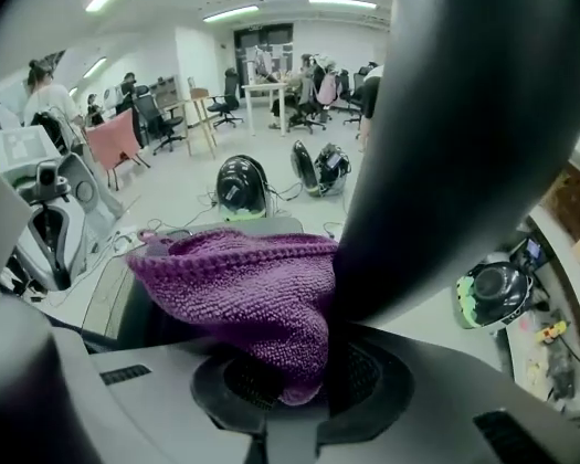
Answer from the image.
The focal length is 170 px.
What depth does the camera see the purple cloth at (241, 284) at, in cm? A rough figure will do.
about 7 centimeters
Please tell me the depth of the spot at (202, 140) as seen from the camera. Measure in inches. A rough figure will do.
about 100 inches
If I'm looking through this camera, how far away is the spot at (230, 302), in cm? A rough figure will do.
about 7 centimeters
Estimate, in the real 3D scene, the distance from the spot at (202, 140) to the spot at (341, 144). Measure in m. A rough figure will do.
about 2.28 meters
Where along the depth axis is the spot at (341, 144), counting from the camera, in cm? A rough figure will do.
about 224 centimeters
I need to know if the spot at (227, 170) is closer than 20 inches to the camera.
no
